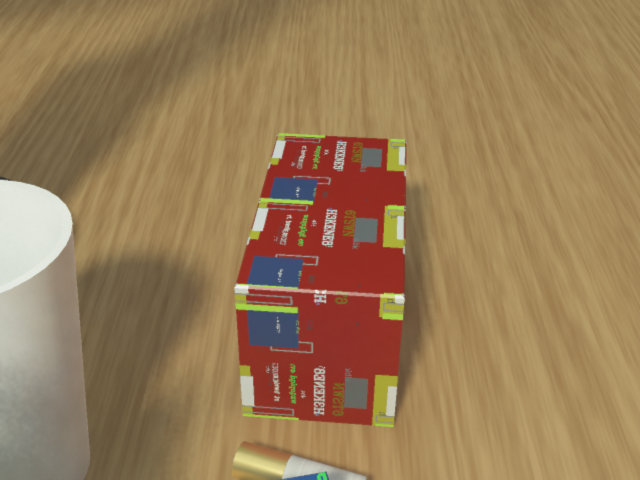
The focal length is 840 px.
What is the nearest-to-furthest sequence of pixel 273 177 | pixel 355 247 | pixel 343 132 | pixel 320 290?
1. pixel 320 290
2. pixel 355 247
3. pixel 273 177
4. pixel 343 132

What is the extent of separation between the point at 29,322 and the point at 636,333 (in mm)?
275

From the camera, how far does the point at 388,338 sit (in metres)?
0.32

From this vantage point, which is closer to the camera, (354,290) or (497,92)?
(354,290)

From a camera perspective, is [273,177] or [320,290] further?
[273,177]

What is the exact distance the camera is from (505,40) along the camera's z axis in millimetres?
686

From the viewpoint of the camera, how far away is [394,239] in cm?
33.3

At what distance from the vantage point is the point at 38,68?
2.077ft

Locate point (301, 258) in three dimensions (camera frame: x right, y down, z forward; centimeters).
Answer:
(-0.7, 0.7, 32.2)

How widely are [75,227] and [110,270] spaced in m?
0.05

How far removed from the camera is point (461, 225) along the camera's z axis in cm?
46.6

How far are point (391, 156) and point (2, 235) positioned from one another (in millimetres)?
175

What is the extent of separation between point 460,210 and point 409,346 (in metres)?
0.12

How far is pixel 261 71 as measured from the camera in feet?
2.07

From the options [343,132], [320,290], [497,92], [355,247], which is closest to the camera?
[320,290]

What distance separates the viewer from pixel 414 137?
54.9cm

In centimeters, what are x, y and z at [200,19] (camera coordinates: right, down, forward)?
(-10.3, -19.0, 71.9)

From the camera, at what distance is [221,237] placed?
45.4 cm

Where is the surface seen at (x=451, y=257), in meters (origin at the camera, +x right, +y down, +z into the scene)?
(0.069, 0.009, 0.441)

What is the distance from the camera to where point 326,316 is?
1.025 ft

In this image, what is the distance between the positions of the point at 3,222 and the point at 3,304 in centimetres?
6.1

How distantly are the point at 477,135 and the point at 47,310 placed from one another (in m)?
0.36
